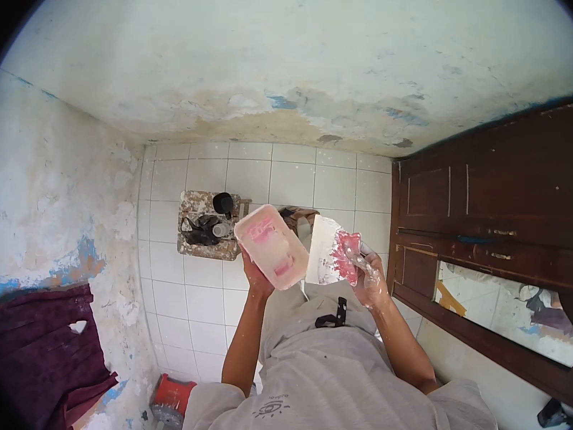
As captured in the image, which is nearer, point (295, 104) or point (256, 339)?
point (256, 339)

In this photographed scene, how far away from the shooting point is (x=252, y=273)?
50.5cm

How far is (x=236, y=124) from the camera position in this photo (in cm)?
113.0

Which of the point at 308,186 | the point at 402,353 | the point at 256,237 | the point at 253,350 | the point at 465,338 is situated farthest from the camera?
the point at 308,186

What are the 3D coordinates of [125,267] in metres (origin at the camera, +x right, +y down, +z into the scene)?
(-1.158, 0.354, 1.233)

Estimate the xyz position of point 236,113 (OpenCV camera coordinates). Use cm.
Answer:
(-24.7, -49.6, 97.9)

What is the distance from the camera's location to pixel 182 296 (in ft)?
4.721

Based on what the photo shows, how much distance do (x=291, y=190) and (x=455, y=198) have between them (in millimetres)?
1011

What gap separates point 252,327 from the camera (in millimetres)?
464

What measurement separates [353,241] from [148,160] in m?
1.632

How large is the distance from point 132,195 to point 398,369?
70.59 inches

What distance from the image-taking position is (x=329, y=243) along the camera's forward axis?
1.311 ft

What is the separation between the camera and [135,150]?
128.8 centimetres

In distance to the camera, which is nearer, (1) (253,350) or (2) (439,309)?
(1) (253,350)

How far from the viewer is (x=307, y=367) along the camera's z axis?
1.070 ft

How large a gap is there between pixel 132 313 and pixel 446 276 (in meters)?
2.629

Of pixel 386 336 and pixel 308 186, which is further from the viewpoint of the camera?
pixel 308 186

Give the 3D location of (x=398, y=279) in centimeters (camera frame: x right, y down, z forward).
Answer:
(79.3, 45.9, 138.0)

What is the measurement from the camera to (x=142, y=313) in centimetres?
139.8

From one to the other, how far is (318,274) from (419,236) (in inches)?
42.64

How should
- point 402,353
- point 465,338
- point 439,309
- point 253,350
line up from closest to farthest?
point 402,353 < point 253,350 < point 465,338 < point 439,309

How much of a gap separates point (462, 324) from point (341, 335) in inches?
32.75

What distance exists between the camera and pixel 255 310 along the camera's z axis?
48.6cm
